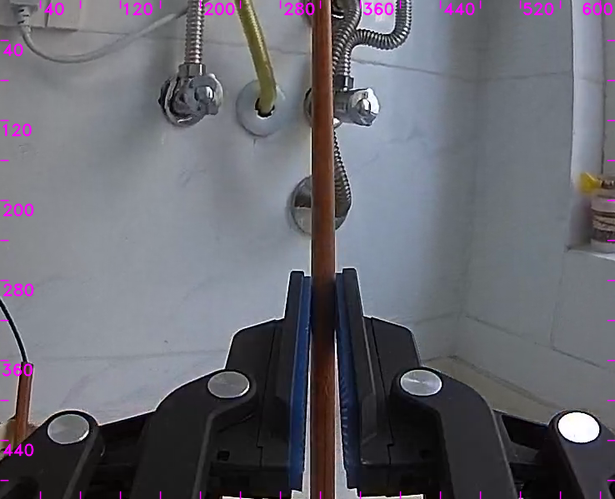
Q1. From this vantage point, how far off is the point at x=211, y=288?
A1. 49.5cm.

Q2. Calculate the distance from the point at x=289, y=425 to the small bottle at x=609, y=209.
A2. 50.6cm.

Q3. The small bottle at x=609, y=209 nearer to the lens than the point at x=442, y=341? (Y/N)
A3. Y.

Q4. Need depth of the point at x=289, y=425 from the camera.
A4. 8.1cm.

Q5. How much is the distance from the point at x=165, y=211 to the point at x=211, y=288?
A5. 8.9cm.

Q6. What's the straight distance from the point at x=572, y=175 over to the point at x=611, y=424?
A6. 27.3cm.

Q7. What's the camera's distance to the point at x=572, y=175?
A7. 48.8cm.

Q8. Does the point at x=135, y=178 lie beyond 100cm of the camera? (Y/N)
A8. N.

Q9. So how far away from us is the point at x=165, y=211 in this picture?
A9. 45.9cm.

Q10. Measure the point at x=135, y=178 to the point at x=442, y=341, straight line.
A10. 43.3cm.

